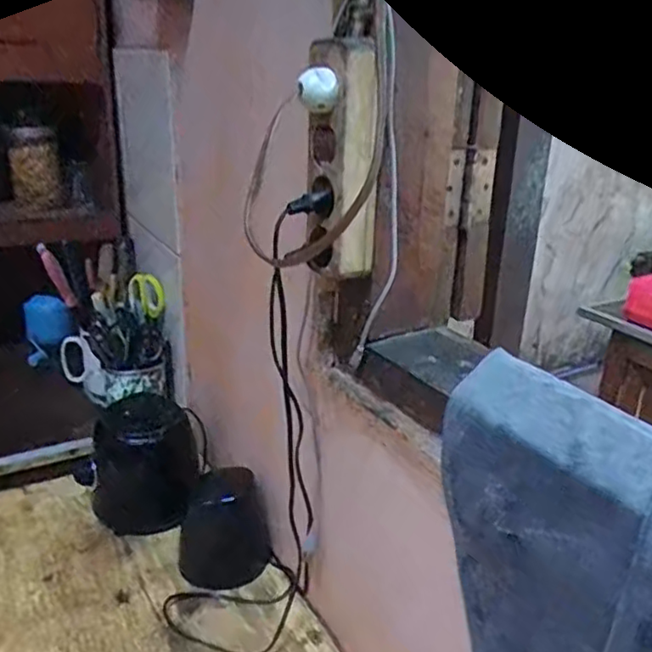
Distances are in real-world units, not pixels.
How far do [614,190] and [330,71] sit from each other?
2.268 metres

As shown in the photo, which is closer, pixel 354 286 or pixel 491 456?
pixel 491 456

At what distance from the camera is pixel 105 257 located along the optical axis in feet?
3.963

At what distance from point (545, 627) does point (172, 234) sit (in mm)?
802

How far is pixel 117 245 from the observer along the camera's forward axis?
122.2 centimetres

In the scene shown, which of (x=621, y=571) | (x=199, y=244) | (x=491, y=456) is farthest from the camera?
(x=199, y=244)

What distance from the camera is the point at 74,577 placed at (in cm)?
83.0

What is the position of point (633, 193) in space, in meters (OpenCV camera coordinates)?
(1.200, -0.515, 2.548)

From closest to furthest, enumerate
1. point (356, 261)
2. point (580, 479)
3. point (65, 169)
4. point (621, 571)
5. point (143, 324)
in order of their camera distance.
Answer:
point (621, 571)
point (580, 479)
point (356, 261)
point (143, 324)
point (65, 169)

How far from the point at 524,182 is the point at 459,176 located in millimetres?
948

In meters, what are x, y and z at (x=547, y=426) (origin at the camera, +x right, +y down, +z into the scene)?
(0.162, 0.074, 0.479)

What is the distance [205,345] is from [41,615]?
441 mm

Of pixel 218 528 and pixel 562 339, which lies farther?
pixel 562 339

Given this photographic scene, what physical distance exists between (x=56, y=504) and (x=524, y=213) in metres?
1.175

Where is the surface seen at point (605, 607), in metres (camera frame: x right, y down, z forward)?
(0.166, 0.167, 0.389)

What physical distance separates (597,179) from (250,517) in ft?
6.818

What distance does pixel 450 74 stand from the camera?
0.578 m

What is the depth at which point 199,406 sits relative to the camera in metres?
1.081

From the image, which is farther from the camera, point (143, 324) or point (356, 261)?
point (143, 324)

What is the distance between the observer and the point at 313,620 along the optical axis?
77.3cm

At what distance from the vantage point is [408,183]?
1.935ft

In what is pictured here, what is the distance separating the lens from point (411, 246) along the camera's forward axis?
0.610 metres

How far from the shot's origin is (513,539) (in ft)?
1.495
